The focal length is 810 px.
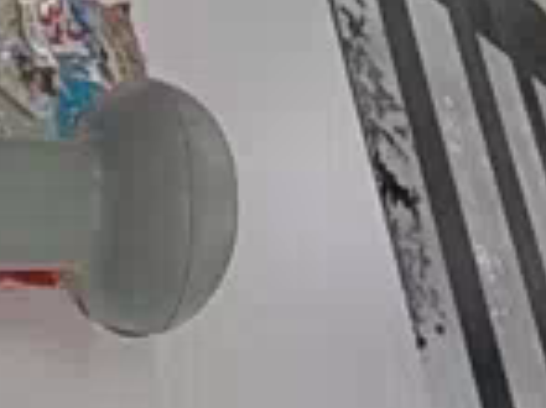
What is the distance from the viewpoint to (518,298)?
3.54 m

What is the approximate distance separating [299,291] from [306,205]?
3.03 inches

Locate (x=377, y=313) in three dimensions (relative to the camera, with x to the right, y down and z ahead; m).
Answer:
(0.080, 0.087, 0.658)

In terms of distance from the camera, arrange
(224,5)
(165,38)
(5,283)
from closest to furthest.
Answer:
(5,283) → (165,38) → (224,5)

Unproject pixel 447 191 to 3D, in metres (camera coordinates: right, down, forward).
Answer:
(0.660, -0.051, 3.221)

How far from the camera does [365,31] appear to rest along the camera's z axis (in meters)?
3.03

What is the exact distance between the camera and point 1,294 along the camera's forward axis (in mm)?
351

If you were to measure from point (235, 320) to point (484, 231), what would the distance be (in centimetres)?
306.8

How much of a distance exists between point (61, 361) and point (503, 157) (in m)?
3.86

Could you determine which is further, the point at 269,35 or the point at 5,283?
the point at 269,35

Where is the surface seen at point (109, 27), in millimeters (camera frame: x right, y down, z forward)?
(-83, -89, 400)

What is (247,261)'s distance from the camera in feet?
1.72

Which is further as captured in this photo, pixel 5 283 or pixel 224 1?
pixel 224 1

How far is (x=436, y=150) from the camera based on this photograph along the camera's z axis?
3.25 m

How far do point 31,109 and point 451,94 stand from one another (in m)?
3.46

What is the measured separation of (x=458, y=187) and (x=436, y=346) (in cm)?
88.5

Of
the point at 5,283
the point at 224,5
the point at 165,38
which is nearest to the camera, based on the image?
the point at 5,283

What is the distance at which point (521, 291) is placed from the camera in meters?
3.59

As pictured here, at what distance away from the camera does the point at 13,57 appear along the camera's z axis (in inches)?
13.49

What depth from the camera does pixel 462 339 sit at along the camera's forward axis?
9.419 ft

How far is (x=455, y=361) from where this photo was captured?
9.075 ft

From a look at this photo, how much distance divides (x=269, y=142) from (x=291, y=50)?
0.12 m

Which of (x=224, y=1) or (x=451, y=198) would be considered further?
(x=451, y=198)
